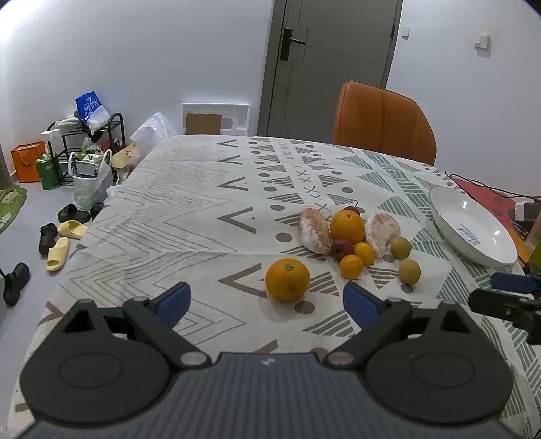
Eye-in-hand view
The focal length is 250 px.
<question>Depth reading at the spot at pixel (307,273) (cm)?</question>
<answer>21.4 cm</answer>
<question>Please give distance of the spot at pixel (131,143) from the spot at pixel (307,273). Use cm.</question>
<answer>183.8 cm</answer>
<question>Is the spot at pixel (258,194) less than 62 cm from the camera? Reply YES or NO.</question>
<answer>YES</answer>
